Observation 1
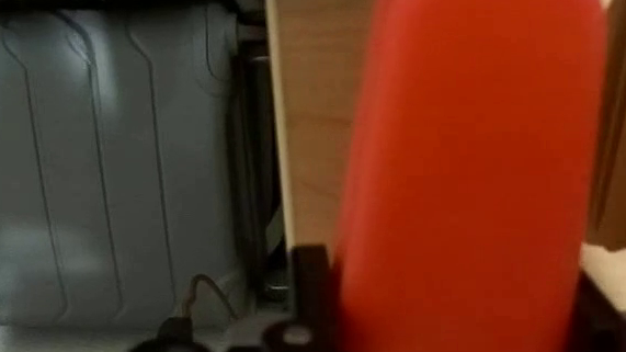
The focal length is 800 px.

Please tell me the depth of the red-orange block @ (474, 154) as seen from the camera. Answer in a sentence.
From the viewpoint of this photo, the red-orange block @ (474, 154) is 13.5 centimeters away.
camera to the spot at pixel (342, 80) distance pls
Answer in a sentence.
The camera is separated from the spot at pixel (342, 80) by 18.4 centimeters.
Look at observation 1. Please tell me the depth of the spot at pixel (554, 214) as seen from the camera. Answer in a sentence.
The range from the camera to the spot at pixel (554, 214) is 13.7 centimeters.
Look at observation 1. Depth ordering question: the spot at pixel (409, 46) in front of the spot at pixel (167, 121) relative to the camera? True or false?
True.
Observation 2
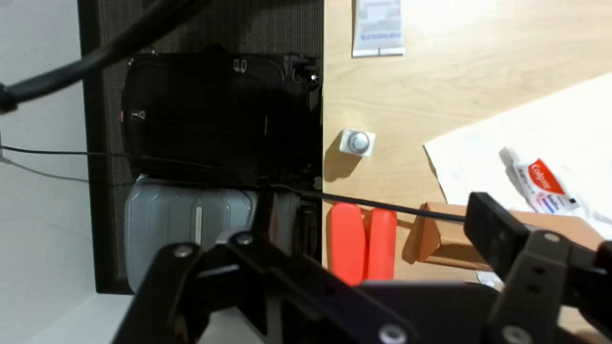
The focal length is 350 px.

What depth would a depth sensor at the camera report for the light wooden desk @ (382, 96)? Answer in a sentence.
The camera sees the light wooden desk @ (382, 96) at a depth of 37.8 centimeters.
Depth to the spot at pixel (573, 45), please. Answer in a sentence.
The spot at pixel (573, 45) lies at roughly 36.2 centimeters from the camera.
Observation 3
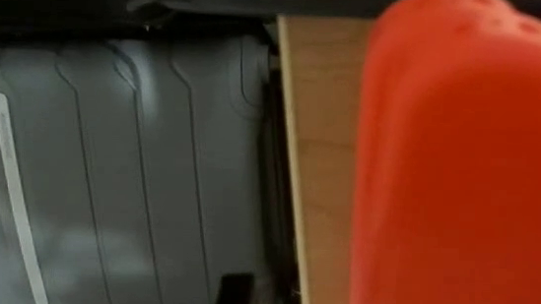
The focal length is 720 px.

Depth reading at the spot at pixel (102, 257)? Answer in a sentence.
Along the camera's viewing axis, the spot at pixel (102, 257) is 85.9 centimeters out.
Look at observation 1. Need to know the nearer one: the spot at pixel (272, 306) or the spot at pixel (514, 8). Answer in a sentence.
Out of the spot at pixel (272, 306) and the spot at pixel (514, 8), closest to the camera is the spot at pixel (514, 8).
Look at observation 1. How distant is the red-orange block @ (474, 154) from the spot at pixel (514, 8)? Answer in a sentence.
The 3D distance between the spot at pixel (514, 8) and the red-orange block @ (474, 154) comes to 2.4 centimeters.
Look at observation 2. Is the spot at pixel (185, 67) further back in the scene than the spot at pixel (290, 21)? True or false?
False.
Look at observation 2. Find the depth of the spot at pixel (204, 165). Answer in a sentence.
The spot at pixel (204, 165) lies at roughly 96.3 centimeters from the camera.
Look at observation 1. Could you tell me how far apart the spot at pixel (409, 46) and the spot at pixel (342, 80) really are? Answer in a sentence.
A string stretched from the spot at pixel (409, 46) to the spot at pixel (342, 80) would measure 5.2 centimeters.
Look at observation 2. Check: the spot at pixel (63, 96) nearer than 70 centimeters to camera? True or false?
False.
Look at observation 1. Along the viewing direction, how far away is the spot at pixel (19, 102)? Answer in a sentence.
The picture puts the spot at pixel (19, 102) at a depth of 79.3 centimeters.
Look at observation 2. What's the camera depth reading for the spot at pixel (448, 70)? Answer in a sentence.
The z-distance from the camera to the spot at pixel (448, 70) is 37.1 centimeters.
